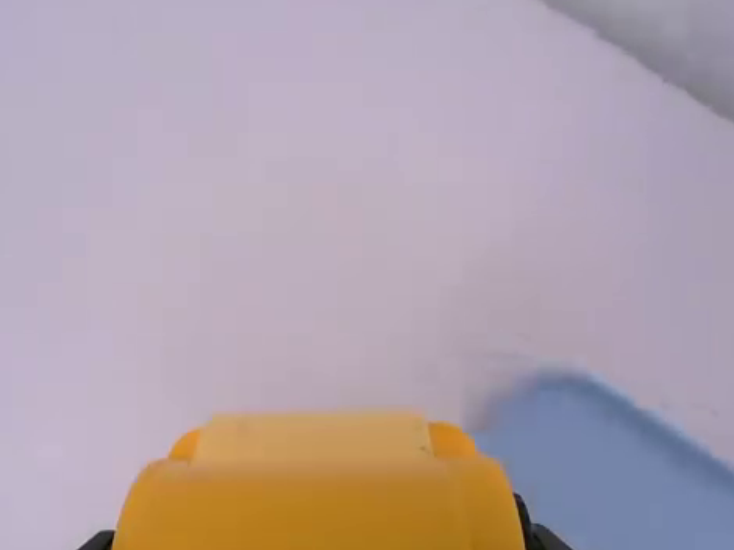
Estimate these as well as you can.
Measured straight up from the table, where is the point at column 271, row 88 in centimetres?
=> 0.0
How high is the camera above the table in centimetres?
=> 22.9
